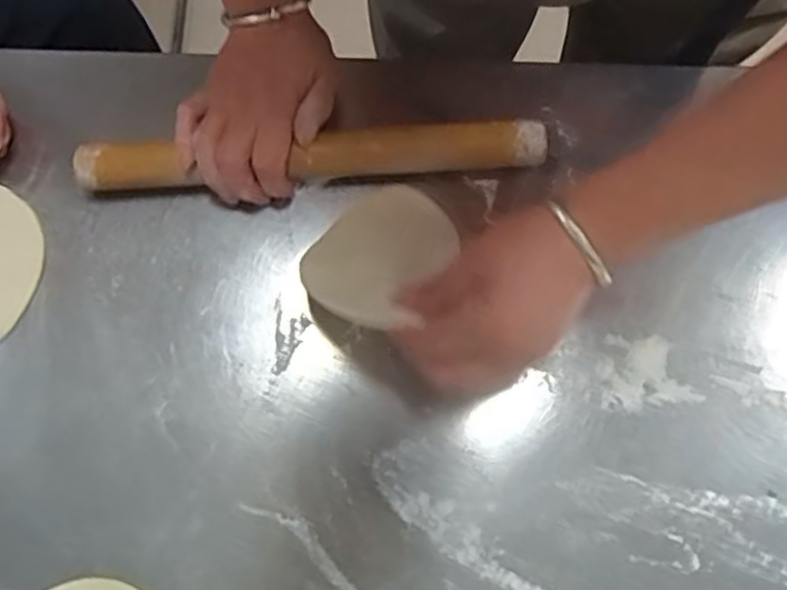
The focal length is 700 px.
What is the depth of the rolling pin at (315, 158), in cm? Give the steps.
Edge pixels: (74, 170), (547, 142)
Actual size ≈ 32.1 cm
Size in pixels = √((547 − 74)² + (170 − 142)²) = 474 px
Distance = focal length × actual size / size in pixels = 700 × 32.1 / 474 = 47.4 cm
